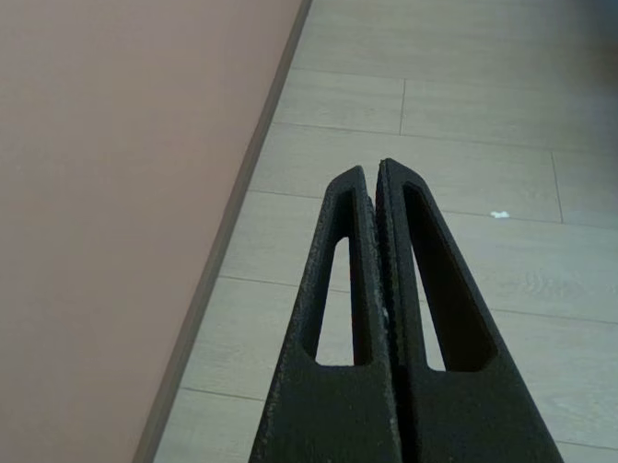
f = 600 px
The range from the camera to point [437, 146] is 114.5 cm.
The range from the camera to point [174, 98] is 70.5 cm.
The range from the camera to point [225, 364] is 85.8 cm.
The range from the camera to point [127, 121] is 59.0 cm.
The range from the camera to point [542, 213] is 102.8 cm.
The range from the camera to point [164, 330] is 75.8 cm.
